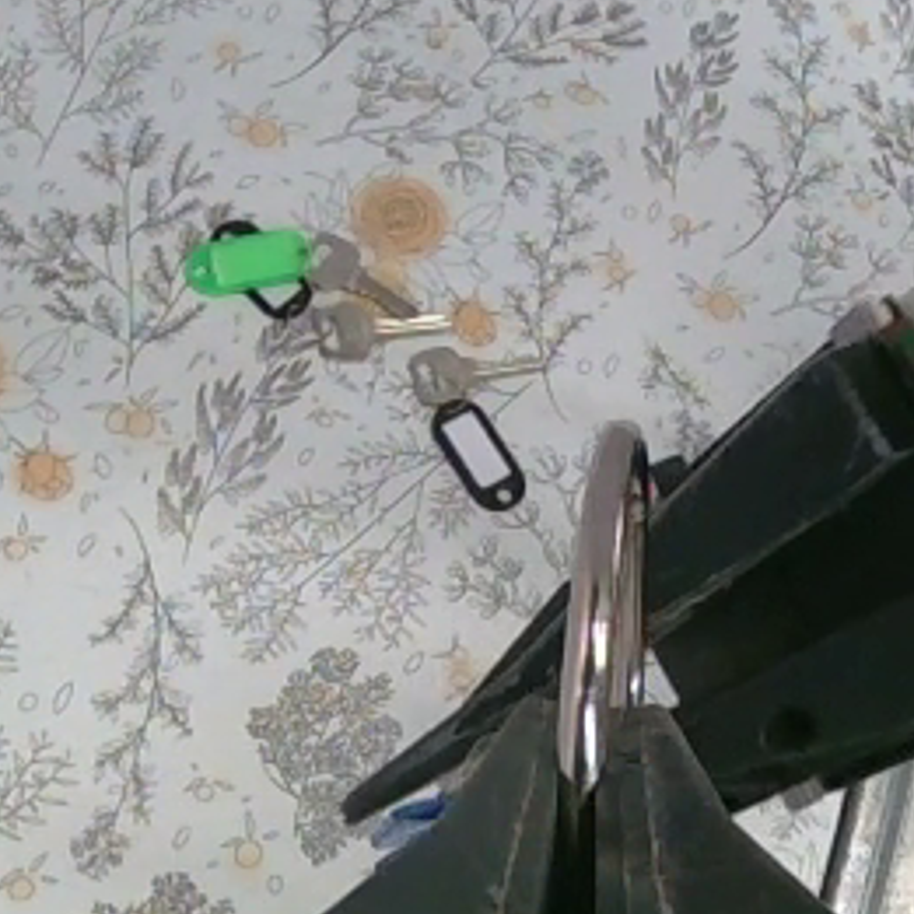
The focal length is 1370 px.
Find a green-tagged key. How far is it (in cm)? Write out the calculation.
Position in the image: (274, 257)
Endpoints: (188, 272), (309, 251)
Size in pixels = √((309 − 188)² + (272 − 251)²) = 123 px
Physical size ≈ 4.7 cm
Depth = focal length × physical size ÷ size in pixels = 1370 × 4.7 ÷ 123 = 52.3 cm
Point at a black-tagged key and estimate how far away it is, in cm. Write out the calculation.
Position in the image: (471, 442)
Endpoints: (449, 406), (510, 508)
Size in pixels = √((510 − 449)² + (508 − 406)²) = 119 px
Physical size ≈ 4.7 cm
Depth = focal length × physical size ÷ size in pixels = 1370 × 4.7 ÷ 119 = 54.1 cm
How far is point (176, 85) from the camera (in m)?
0.56
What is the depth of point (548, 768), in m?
0.12
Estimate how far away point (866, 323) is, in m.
0.23
